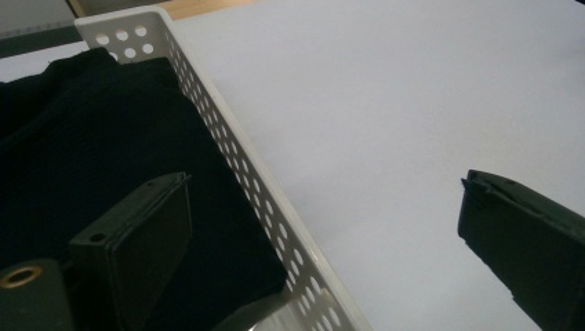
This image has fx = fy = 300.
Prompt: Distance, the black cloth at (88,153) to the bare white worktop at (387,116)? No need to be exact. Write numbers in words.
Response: ten inches

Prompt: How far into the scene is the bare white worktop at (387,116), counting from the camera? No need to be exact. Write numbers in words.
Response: twelve inches

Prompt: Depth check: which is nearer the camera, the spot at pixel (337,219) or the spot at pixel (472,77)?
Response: the spot at pixel (337,219)

